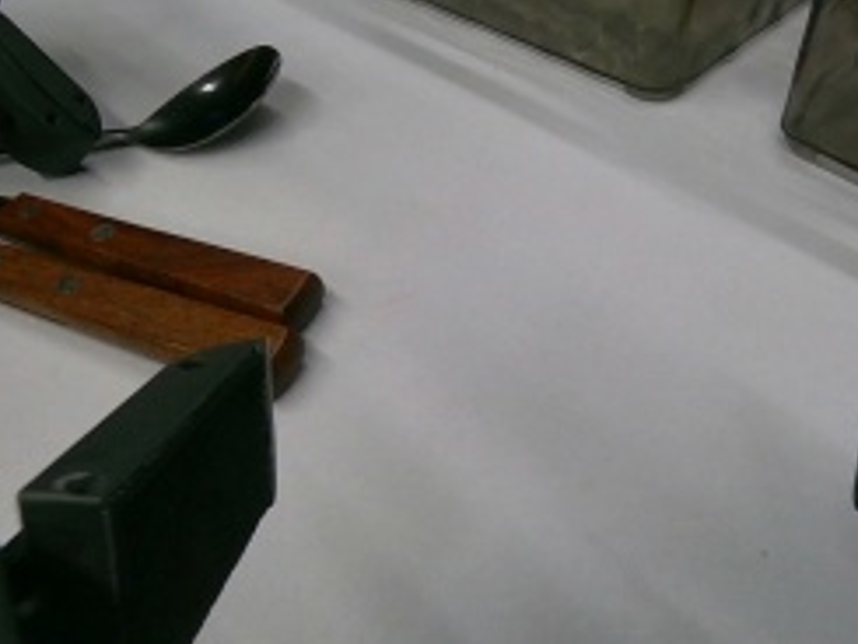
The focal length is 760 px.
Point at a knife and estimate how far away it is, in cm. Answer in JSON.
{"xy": [131, 313], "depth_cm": 17.0}
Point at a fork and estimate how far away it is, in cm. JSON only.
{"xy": [218, 278], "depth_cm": 17.5}
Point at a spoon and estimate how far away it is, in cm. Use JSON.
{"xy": [218, 99], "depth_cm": 22.3}
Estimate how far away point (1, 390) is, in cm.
17.1
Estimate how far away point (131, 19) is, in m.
0.29
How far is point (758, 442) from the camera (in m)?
0.15
